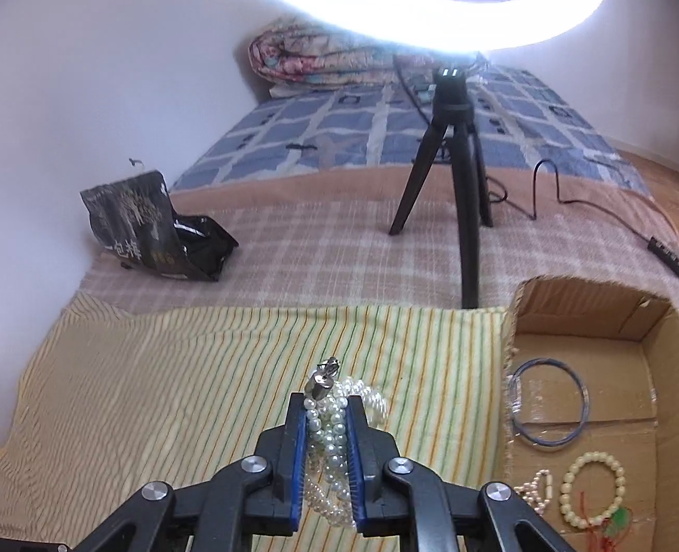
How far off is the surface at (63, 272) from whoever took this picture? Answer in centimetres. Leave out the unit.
40.2
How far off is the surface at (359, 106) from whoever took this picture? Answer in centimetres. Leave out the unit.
72.4
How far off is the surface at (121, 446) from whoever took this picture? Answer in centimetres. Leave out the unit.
22.6
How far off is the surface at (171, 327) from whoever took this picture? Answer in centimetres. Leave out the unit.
31.8
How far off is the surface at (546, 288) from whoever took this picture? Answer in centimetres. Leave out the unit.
20.0
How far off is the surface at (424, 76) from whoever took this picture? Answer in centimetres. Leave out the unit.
82.8
